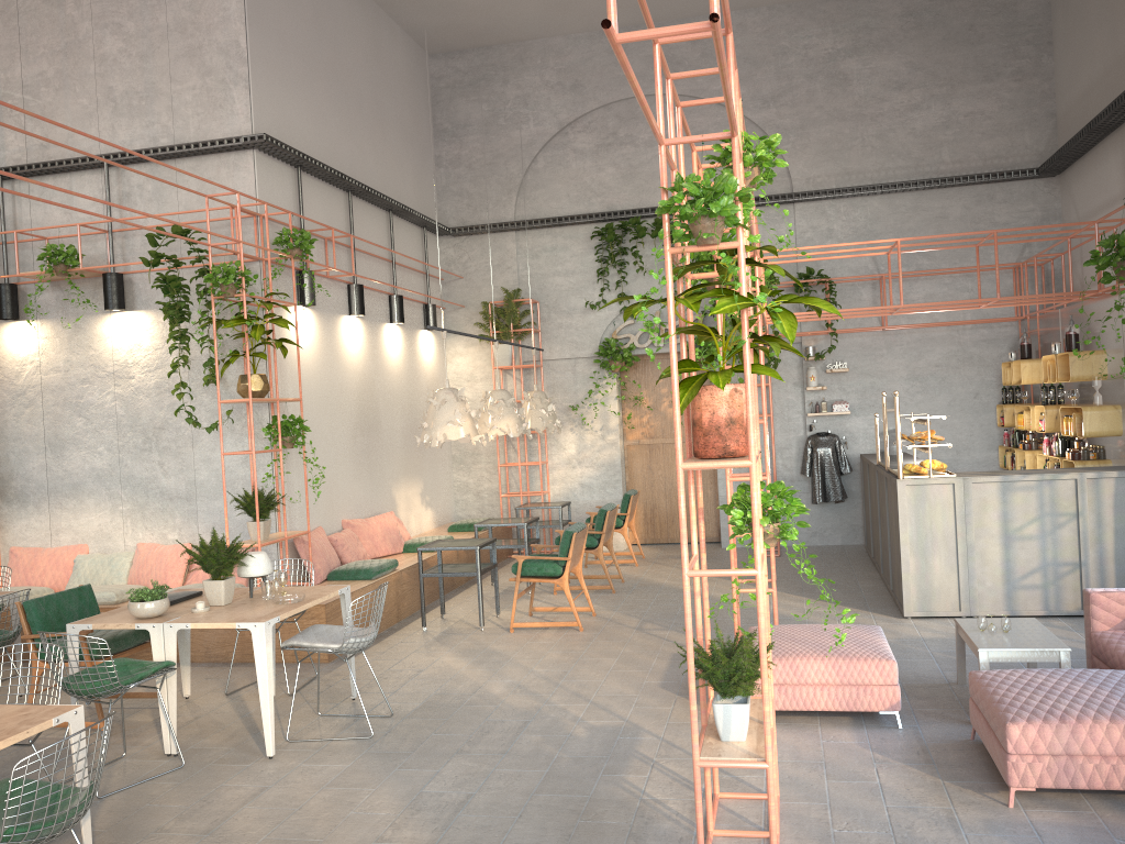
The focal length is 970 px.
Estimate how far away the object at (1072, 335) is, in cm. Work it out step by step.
Endpoints: (1070, 319), (1070, 352)
Real size ≈ 33.2 cm
Apparent size = 352 - 319 = 33 px
Distance from the camera = focal length * real size / apparent size = 970 * 33.2 / 33 = 975.9 cm
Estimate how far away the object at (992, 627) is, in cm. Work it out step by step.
Endpoints: (977, 624), (1011, 623)
Real size ≈ 21.4 cm
Apparent size = sqrt((1011 - 977)^2 + (624 - 623)^2) = 34 px
Distance from the camera = focal length * real size / apparent size = 970 * 21.4 / 34 = 610.5 cm
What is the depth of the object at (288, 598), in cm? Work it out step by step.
Endpoints: (274, 598), (301, 600)
Real size ≈ 18.0 cm
Apparent size = sqrt((301 - 274)^2 + (600 - 598)^2) = 27 px
Distance from the camera = focal length * real size / apparent size = 970 * 18.0 / 27 = 646.7 cm
